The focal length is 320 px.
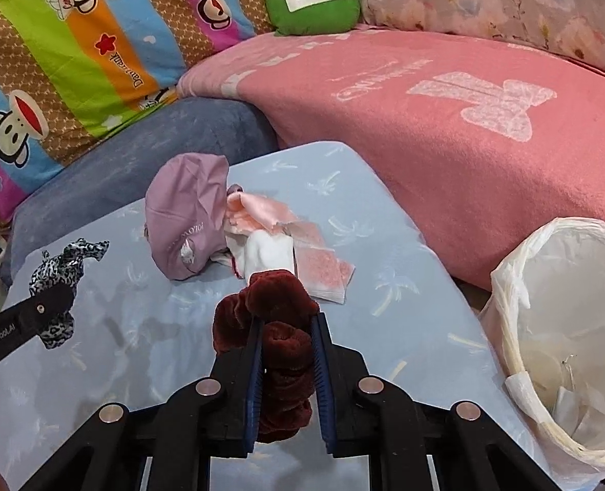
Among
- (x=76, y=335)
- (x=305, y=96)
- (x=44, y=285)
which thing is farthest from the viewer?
(x=305, y=96)

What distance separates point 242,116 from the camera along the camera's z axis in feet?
2.363

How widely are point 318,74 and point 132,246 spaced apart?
1.588 ft

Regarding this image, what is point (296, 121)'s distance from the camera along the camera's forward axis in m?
0.604

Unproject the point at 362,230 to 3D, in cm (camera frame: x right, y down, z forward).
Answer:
(6.2, -1.6, 32.3)

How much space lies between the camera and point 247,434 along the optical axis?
0.063m

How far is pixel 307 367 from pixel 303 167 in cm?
35.5

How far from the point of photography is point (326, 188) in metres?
0.387

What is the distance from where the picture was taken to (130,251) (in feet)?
1.251

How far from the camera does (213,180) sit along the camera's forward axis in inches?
10.66

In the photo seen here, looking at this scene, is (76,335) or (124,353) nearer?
(124,353)

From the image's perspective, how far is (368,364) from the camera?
0.729ft

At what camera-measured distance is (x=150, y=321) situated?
29.2 centimetres

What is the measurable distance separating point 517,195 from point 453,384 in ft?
0.832

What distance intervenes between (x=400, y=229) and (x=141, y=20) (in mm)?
962

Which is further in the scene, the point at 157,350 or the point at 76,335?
the point at 76,335

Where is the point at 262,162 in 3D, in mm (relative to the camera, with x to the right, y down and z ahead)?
(-61, -126, 467)

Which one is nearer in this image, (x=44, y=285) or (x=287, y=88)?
(x=44, y=285)

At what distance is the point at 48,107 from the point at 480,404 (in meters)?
1.087

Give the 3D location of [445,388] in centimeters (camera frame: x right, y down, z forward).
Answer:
(10.3, 10.1, 19.3)

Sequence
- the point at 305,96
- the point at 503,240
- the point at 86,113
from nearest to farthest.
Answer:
the point at 503,240 → the point at 305,96 → the point at 86,113

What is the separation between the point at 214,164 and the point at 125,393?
22.7 cm

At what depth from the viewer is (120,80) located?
29.77 inches
